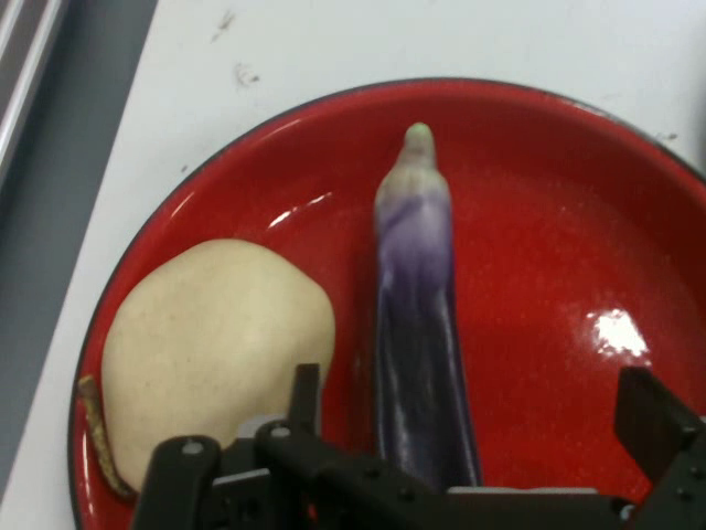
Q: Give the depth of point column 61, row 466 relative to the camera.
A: 0.262 meters
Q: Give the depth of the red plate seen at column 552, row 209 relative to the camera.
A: 0.266 meters
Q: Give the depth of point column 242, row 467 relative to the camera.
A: 0.125 meters
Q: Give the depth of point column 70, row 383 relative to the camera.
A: 0.276 meters
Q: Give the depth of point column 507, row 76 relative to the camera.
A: 0.301 meters
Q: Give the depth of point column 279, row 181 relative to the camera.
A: 0.282 meters
